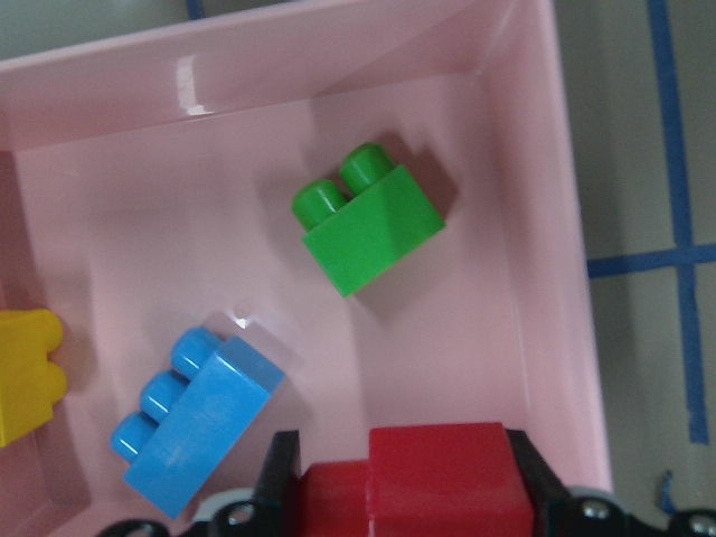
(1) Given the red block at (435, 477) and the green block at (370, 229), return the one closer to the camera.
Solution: the red block
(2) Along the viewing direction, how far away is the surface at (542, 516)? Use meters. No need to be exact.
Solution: 0.12 meters
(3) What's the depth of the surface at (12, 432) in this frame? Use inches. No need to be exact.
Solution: 11 inches
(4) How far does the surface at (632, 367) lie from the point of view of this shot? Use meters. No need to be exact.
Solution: 0.28 meters
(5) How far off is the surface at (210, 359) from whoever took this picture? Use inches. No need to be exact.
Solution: 11 inches
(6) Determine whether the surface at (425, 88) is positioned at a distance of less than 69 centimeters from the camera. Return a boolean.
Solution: true
